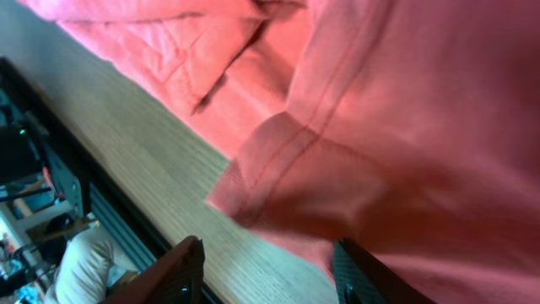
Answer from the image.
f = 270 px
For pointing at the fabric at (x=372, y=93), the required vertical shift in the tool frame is up.
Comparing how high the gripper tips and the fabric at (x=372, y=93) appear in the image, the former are lower.
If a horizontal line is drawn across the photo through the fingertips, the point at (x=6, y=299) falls below it.
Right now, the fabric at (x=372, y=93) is 6.8 centimetres from the gripper tips.
